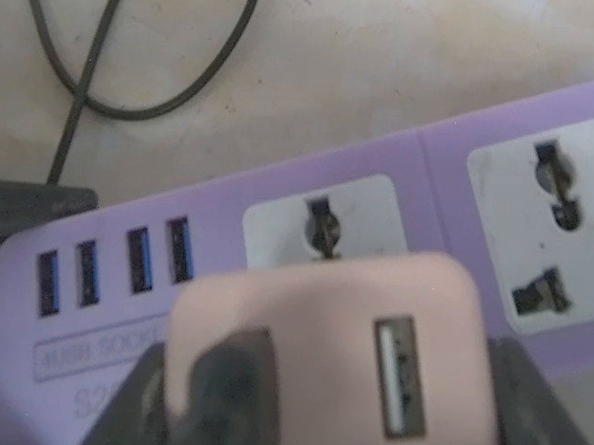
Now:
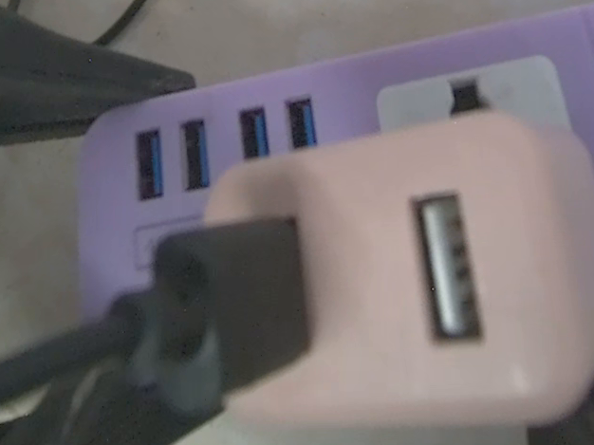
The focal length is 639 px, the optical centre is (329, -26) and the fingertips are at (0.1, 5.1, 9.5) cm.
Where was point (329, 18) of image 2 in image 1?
[402, 95]
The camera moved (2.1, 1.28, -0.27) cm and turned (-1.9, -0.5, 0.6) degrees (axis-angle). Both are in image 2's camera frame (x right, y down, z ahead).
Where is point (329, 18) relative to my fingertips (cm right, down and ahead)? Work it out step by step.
In image 1: (402, 95)
Lens distortion: small
Corrected for the turn = (402, 95) rotated by (1.9, 0.5, -0.6) degrees = (408, 72)
Disparity in x = 408 - 329 = 79 px
Pixels from centre = 408 - 329 = 79 px
Depth = (focal length * move right - pixels from centre * move ahead) / disparity = (639 * 2.1 - 79 * (-0.27)) / 79 = (1341.9 - (-21.33)) / 79 = 1363.23 / 79 = 17.3 cm
Right of the camera = (x - centre x) * depth / focal length = (329 - 329) * 17.3 / 639 = 0.0 cm
Down from the camera = (y - centre y) * depth / focal length = (18 - (-26)) * 17.3 / 639 = 1.2 cm
From the fingertips = (right, down, depth) - fingertips = (0.0, 1.2, 17.3) - (0.1, 5.1, 9.5) = (-0.1, -3.9, 7.8) cm
If I closed now, would that point be between the fingertips? no
